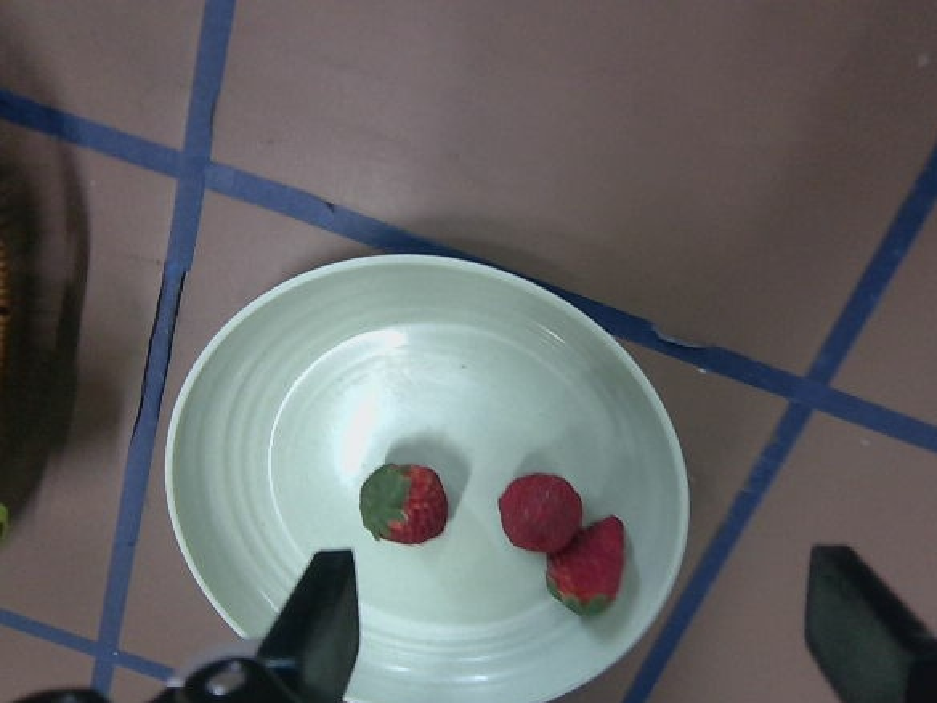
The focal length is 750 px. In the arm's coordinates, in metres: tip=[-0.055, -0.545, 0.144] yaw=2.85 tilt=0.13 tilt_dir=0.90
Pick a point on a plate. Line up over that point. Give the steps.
Plate: at (446, 365)
Going straight down, the gripper lands at: (581, 383)
Gap right in the picture ≈ -0.049 m
Gap up in the picture ≈ 0.006 m
Picture right, in the arm's axes = (cos(yaw), sin(yaw)) = (cos(2.85), sin(2.85)) = (-0.958, 0.287)
Picture up, in the arm's axes = (-sin(yaw), cos(yaw)) = (-0.287, -0.958)
Move = gap right · picture right + gap up · picture up = -0.049 · (-0.958, 0.287) + 0.006 · (-0.287, -0.958) = (0.045, -0.020) m
Target = tip + move = (-0.055, -0.545) + (0.045, -0.020) = (-0.010, -0.565) m
Distance to move = √(0.045² + (-0.020)²) = 0.049 m
Lined up before moving (within 0.02 m)? 0.049 ≥ 0.02, so no
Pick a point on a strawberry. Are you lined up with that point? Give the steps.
Strawberry: at (405, 509)
Going straight down, the gripper lands at: (581, 383)
Gap right in the picture ≈ -0.063 m
Gap up in the picture ≈ -0.041 m
Picture right, in the arm's axes = (cos(yaw), sin(yaw)) = (cos(2.85), sin(2.85)) = (-0.958, 0.287)
Picture up, in the arm's axes = (-sin(yaw), cos(yaw)) = (-0.287, -0.958)
Move = gap right · picture right + gap up · picture up = -0.063 · (-0.958, 0.287) + (-0.041) · (-0.287, -0.958) = (0.072, 0.021) m
Target = tip + move = (-0.055, -0.545) + (0.072, 0.021) = (0.017, -0.524) m
Distance to move = √(0.072² + 0.021²) = 0.075 m
Lined up (within 0.02 m)? 0.075 ≥ 0.02, so no
